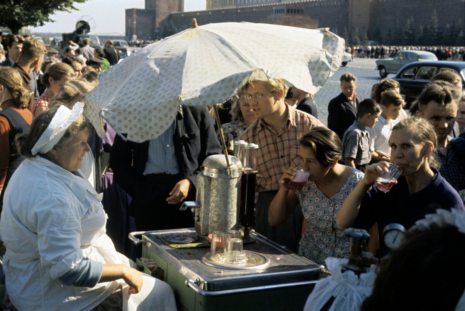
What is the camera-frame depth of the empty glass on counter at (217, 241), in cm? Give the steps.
Edges: (217, 231), (215, 254)
Actual size across the line of sight ≈ 10.5 cm
Size in pixels = √((217 - 215)² + (254 - 231)²) = 23 px
Focal length ≈ 540 px
Depth = focal length × actual size / size in pixels = 540 × 10.5 / 23 = 246.5 cm
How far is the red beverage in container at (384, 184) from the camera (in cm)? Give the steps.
Edges: (375, 182), (396, 182)
Actual size across the line of sight ≈ 9.5 cm
Size in pixels = 396 - 375 = 21 px
Depth = focal length × actual size / size in pixels = 540 × 9.5 / 21 = 244.3 cm
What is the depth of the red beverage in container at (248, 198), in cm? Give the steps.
Edges: (249, 169), (246, 227)
Actual size across the line of sight ≈ 29.1 cm
Size in pixels = √((249 - 246)² + (227 - 169)²) = 58 px
Depth = focal length × actual size / size in pixels = 540 × 29.1 / 58 = 270.9 cm
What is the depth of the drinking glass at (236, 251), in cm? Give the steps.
Edges: (236, 238), (236, 264)
Actual size across the line of sight ≈ 11.5 cm
Size in pixels = 264 - 238 = 26 px
Depth = focal length × actual size / size in pixels = 540 × 11.5 / 26 = 238.8 cm
